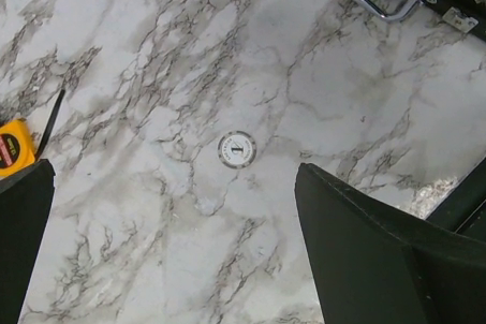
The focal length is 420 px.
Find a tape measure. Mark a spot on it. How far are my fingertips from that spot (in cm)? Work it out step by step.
Where the fingertips would meet: pixel (173, 174), depth: about 14.9 cm
Tape measure: pixel (9, 150), depth: about 46.4 cm
Forward = object depth - fingertip depth = 46.4 - 14.9 = 31.5 cm
Right of the fingertips: about -19.6 cm
Down from the fingertips: about 1.4 cm
Straight-line distance = sqrt(forward^2 + right^2 + down^2) = sqrt(31.5^2 + (-19.6)^2 + 1.4^2) = 37.1 cm
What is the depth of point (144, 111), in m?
0.47
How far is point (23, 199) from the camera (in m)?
0.12
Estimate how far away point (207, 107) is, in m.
0.46
